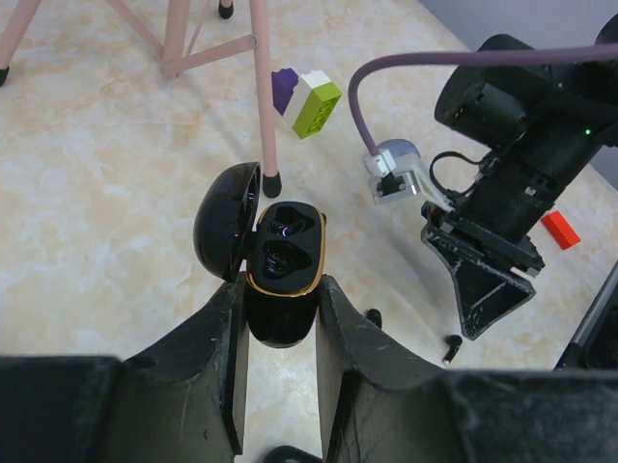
1. Pick the farther one: the point at (223,157) or the point at (318,263).
The point at (223,157).
2. Which of these is closer to the viewer: the point at (110,320) or the point at (241,31)?
The point at (110,320).
3. For the point at (474,347) and the point at (178,385), which is farther from the camera?
The point at (474,347).
4. Give the depth of the point at (326,159) relative to the camera.
About 49.3 cm.
5. Tell me the distance between the point at (318,263) and the point at (223,157).
About 34.0 cm.
6. What distance is there between the point at (326,159) and the point at (474,347)?
About 26.0 cm.
